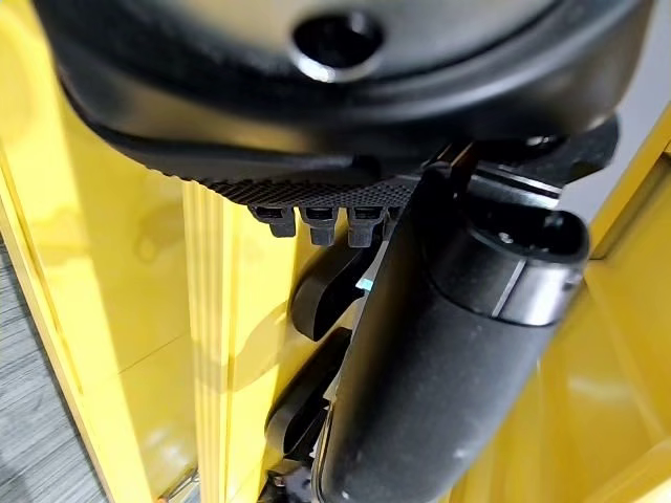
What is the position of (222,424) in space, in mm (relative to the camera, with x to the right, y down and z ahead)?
(-185, 230, 460)

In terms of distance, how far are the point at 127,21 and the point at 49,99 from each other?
579 millimetres

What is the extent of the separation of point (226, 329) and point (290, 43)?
36.7 cm

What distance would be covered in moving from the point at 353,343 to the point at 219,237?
250mm

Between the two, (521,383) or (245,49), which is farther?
(521,383)

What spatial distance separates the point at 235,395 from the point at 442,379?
428 millimetres

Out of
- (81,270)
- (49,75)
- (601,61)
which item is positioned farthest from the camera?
(81,270)

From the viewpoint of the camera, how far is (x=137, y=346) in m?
0.752

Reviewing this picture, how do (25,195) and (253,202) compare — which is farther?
(25,195)

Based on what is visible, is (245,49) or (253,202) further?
(253,202)

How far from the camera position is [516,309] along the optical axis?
6.2 centimetres

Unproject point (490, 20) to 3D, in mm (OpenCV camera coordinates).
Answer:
(17, -31, 40)

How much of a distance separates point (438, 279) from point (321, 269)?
0.380m

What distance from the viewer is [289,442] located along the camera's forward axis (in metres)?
0.567

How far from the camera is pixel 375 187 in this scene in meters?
0.096

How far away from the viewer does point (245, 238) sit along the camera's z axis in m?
0.316

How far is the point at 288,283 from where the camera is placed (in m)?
0.416

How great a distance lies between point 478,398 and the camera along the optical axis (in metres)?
0.075

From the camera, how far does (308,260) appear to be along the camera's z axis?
427 millimetres

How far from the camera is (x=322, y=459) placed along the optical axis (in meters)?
0.129

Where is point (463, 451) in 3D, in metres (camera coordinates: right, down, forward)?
(0.030, 0.049, 0.084)

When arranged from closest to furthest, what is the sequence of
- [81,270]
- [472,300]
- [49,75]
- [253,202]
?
[472,300] → [253,202] → [49,75] → [81,270]

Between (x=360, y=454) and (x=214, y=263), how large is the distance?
279 mm
